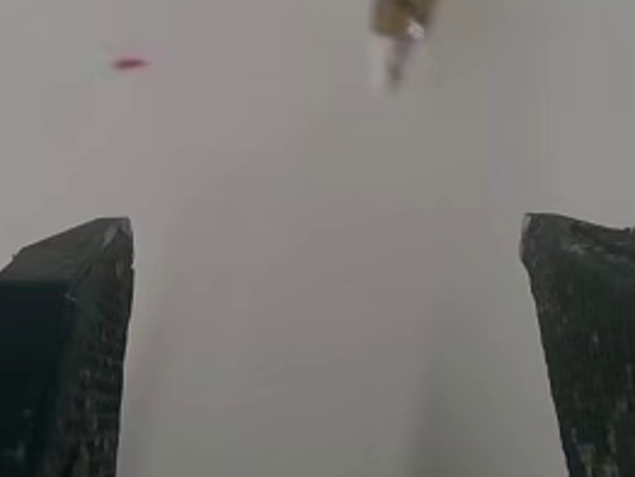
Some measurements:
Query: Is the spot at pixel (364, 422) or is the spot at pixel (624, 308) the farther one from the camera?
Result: The spot at pixel (364, 422)
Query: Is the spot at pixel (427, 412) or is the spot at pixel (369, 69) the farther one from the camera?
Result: The spot at pixel (369, 69)
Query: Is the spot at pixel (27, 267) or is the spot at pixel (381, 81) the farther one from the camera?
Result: The spot at pixel (381, 81)
